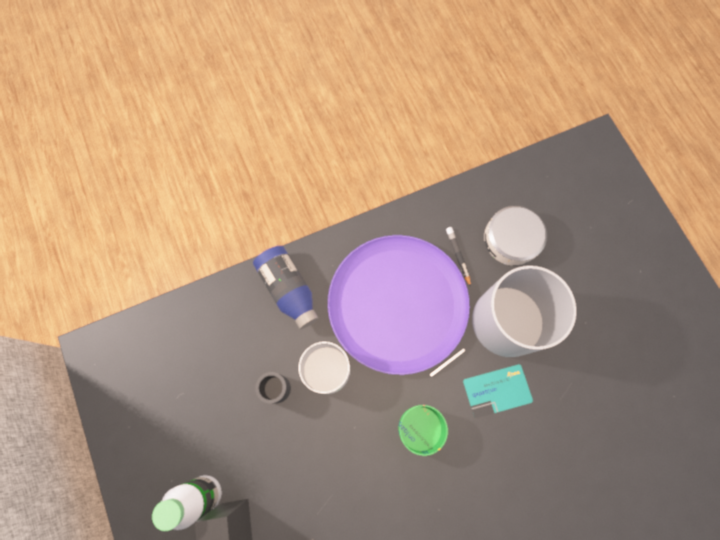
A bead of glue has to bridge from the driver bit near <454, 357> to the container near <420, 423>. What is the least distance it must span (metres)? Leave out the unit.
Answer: 0.042
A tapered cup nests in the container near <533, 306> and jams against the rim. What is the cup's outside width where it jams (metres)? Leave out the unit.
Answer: 0.099
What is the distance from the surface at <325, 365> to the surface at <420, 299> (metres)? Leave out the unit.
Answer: 0.167
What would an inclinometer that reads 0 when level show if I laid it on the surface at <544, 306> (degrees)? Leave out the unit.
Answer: 89
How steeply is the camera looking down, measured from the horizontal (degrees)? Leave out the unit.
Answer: 75
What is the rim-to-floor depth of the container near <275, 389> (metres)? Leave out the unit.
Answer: 0.046
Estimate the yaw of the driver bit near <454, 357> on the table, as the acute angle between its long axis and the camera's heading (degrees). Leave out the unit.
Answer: 53
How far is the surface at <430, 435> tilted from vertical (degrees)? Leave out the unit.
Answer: 90
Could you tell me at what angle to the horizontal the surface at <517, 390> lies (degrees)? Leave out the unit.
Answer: 0
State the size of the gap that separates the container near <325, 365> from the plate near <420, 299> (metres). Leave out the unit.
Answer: 0.006
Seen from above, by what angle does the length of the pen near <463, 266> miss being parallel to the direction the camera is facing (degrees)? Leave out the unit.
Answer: 17
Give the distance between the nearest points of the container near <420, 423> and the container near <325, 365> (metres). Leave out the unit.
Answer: 0.088
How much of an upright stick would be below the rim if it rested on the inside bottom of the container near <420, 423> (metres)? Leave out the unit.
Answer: 0.037
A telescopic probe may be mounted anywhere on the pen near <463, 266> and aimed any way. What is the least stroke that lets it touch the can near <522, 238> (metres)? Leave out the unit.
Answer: 0.039
